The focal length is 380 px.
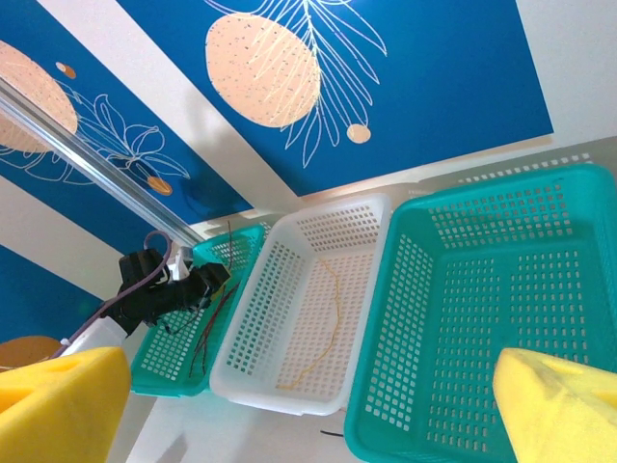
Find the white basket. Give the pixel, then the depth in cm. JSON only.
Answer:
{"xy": [253, 329], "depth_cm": 65.5}

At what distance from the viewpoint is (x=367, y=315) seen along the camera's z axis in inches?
18.93

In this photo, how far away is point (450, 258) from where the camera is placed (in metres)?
0.579

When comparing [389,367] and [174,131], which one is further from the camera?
[174,131]

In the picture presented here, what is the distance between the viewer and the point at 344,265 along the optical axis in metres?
0.707

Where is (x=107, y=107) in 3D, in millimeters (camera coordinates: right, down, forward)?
(-360, -224, 679)

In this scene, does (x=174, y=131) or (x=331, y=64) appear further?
(x=174, y=131)

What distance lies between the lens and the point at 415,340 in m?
0.508

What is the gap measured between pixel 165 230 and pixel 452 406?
29.44 inches

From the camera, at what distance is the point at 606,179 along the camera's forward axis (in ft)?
1.309

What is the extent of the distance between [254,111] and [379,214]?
26.0cm

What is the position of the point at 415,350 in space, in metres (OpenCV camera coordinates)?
(0.144, 0.159, 0.503)

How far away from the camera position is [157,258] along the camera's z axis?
702 millimetres

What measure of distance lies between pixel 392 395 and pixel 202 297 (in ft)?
1.448

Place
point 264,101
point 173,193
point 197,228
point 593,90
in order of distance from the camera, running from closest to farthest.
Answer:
point 593,90
point 264,101
point 173,193
point 197,228

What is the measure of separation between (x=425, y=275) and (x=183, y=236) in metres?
0.636

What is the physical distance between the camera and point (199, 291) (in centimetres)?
75.1

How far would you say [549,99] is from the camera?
0.420 metres
